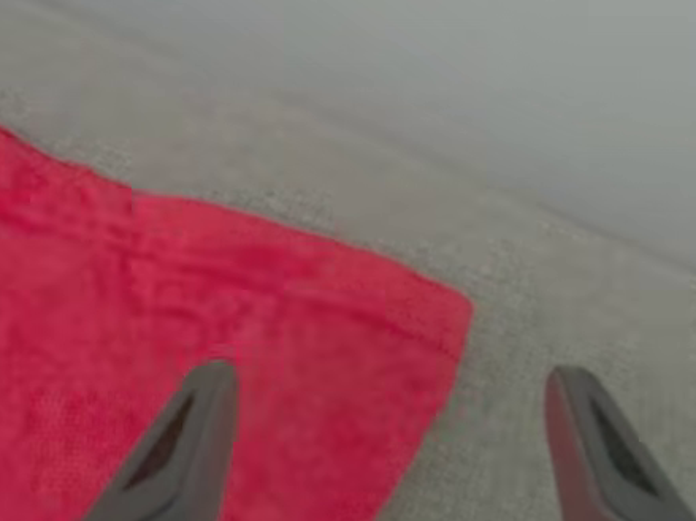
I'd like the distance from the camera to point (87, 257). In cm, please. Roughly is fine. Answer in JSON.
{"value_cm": 21}
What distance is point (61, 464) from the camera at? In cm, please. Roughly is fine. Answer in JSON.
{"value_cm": 18}
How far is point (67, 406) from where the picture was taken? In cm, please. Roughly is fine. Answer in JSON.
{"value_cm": 19}
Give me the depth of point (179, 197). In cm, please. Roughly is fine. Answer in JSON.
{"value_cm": 23}
